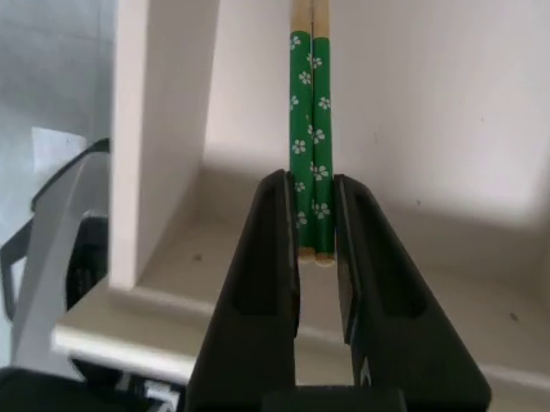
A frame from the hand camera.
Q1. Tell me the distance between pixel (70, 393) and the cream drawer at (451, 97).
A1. About 443 millimeters.

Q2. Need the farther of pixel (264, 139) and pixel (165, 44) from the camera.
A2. Pixel (264, 139).

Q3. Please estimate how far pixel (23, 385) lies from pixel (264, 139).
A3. About 329 millimeters.

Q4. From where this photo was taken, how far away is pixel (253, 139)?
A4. About 380 millimeters.

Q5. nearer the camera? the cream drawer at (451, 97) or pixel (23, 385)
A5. The cream drawer at (451, 97).

